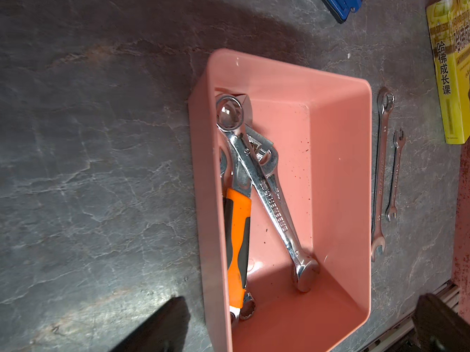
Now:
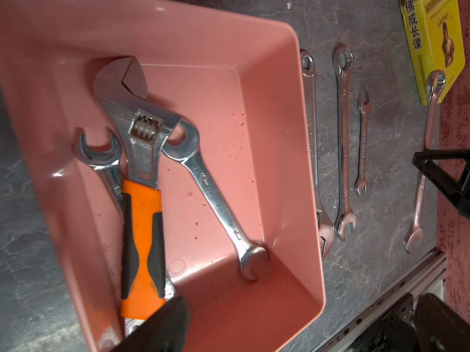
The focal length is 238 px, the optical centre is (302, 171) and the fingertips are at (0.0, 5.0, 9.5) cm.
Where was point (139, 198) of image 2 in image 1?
[238, 204]
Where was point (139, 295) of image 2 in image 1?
[230, 282]
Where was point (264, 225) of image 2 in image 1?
[315, 239]
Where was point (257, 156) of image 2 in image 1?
[317, 178]
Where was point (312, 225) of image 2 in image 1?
[366, 242]
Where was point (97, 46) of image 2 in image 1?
[231, 87]
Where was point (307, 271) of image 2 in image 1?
[355, 283]
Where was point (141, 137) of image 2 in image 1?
[245, 156]
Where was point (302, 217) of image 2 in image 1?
[356, 234]
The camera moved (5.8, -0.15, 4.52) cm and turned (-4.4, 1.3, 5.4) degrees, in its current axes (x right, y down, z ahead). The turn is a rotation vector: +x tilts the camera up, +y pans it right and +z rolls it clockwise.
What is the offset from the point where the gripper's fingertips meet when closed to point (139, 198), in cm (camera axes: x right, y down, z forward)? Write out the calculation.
Match in image 1: (238, 204)
Lens distortion: small
With the camera's turn undone = (238, 204) rotated by (4.4, -1.3, -5.4) degrees = (235, 192)
Disparity in x = 235 - 139 = 96 px
Pixels from centre = 235 - 302 = -67 px
Depth = (focal length × move right - pixels from centre × move ahead) / disparity = (238 × 5.8 - (-67) × 4.52) / 96 = (1380.4 - (-302.84)) / 96 = 1683.24 / 96 = 17.5 cm
Right of the camera = (x - centre x) × depth / focal length = (139 - 302) × 17.5 / 238 = -12.0 cm
Down from the camera = (y - centre y) × depth / focal length = (198 - 171) × 17.5 / 238 = 2.0 cm
Offset = (right, down, depth) - fingertips = (-12.0, 2.0, 17.5) - (0.0, 5.0, 9.5) = (-12.0, -3.0, 8.0) cm
Would the fingertips close on that exact spot? no
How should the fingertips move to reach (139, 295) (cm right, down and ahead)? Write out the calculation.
Match in image 1: (230, 282)
Lens distortion: small
With the camera's turn undone = (230, 282) rotated by (4.4, -1.3, -5.4) degrees = (236, 267)
Disparity in x = 236 - 139 = 97 px
Pixels from centre = 236 - 302 = -66 px
Depth = (focal length × move right - pixels from centre × move ahead) / disparity = (238 × 5.8 - (-66) × 4.52) / 97 = (1380.4 - (-298.32)) / 97 = 1678.72 / 97 = 17.3 cm
Right of the camera ≈ -11.9 cm
Down from the camera ≈ 8.4 cm
Offset = (right, down, depth) - fingertips = (-11.9, 8.4, 17.3) - (0.0, 5.0, 9.5) = (-11.9, 3.4, 7.8) cm
Would the fingertips close on that exact spot? no
